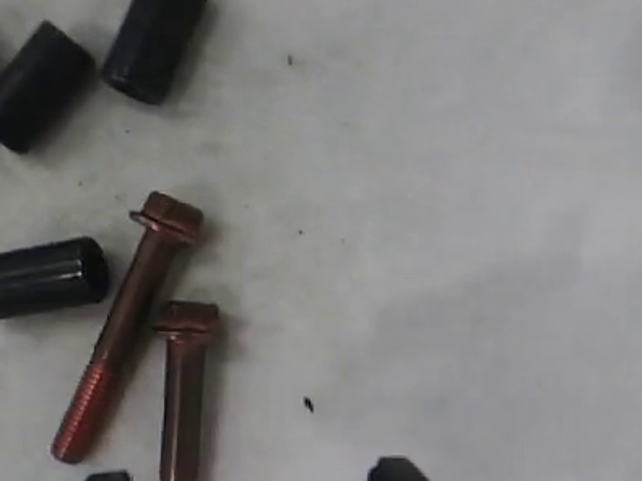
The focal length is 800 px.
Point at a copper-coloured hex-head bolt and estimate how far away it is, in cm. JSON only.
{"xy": [173, 223], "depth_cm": 19.6}
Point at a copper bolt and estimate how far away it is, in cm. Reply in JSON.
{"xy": [187, 324], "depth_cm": 19.6}
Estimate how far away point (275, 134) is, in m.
0.204
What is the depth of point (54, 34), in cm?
20.8
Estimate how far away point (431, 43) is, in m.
0.198
